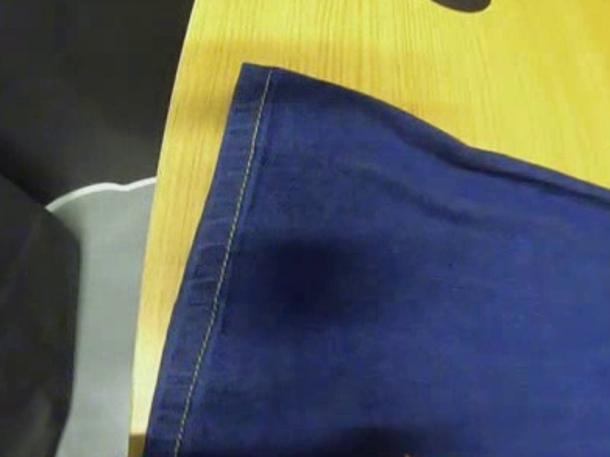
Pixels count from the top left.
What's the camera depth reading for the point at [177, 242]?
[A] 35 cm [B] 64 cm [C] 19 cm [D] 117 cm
[C] 19 cm
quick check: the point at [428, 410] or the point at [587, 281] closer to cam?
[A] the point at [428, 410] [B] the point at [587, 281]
[A] the point at [428, 410]
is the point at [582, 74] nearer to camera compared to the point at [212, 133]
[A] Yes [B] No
[B] No
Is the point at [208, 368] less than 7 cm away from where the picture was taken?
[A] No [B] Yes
[A] No
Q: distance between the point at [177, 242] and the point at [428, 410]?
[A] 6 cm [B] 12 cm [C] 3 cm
[B] 12 cm
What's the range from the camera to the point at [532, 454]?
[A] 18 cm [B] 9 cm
[A] 18 cm
